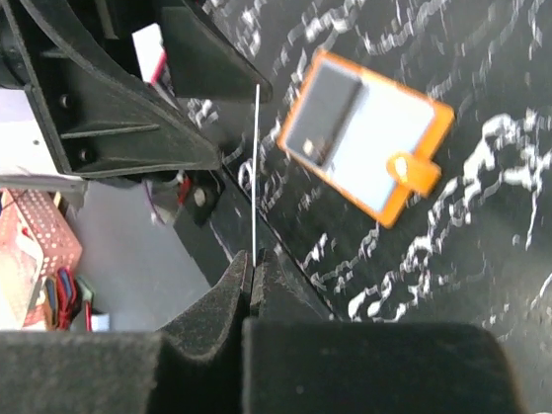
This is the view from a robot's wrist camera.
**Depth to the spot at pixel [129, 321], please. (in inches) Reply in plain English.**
I'd estimate 26.9 inches.

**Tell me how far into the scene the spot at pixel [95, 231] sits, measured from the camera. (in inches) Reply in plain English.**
That's 31.4 inches.

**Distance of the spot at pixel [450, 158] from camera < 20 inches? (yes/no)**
yes

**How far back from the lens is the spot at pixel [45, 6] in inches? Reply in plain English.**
Roughly 7.1 inches.

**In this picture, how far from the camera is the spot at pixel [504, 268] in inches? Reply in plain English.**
I'd say 11.5 inches.

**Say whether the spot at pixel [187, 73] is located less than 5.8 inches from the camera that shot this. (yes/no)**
no

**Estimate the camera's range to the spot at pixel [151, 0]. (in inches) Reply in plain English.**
The depth is 10.6 inches.

